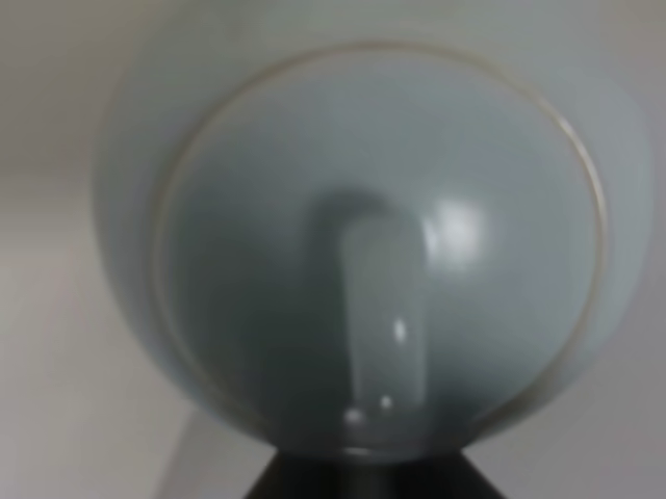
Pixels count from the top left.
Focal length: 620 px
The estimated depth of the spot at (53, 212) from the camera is 183 millimeters.
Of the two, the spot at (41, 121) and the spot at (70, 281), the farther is the spot at (70, 281).
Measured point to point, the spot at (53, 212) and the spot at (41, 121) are 30 millimeters apart.
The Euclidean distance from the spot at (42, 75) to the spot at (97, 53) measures 15 millimeters.
